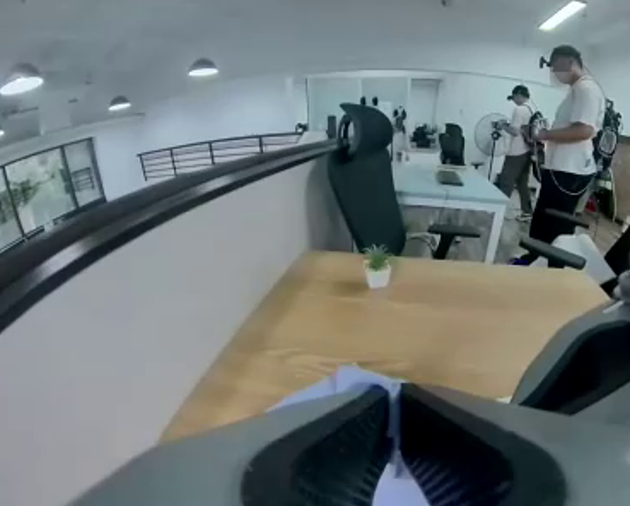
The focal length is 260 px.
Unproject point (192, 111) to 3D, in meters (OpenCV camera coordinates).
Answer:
(-2.763, -2.978, 5.249)

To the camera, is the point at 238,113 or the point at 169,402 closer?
the point at 169,402

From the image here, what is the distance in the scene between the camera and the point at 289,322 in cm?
48.0

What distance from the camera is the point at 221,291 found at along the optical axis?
0.433 m

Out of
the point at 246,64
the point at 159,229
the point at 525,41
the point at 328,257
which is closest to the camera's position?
the point at 159,229

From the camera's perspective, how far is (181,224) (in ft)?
1.151

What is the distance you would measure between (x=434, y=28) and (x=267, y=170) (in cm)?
511.3

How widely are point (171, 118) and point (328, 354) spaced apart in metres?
6.697

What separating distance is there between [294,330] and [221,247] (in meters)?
0.189

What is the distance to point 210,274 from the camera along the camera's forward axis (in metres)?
0.410

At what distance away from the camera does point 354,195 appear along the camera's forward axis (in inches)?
29.85

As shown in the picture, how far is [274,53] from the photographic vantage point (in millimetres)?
4500

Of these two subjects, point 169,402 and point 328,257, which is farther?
point 328,257

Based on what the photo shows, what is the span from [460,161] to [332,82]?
11.852 ft

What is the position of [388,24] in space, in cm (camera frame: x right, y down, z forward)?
(103.2, -408.2, 361.7)

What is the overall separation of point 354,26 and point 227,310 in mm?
5430

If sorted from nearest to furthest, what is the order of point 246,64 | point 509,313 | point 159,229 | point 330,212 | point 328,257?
point 159,229, point 509,313, point 328,257, point 330,212, point 246,64

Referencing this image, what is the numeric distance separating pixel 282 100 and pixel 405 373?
5784 mm

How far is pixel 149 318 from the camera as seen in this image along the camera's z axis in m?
0.307

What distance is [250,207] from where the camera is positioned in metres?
0.492

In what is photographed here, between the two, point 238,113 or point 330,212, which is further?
point 238,113

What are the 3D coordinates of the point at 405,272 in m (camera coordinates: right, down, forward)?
(0.210, 0.046, 0.576)

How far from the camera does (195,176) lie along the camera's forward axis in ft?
1.459
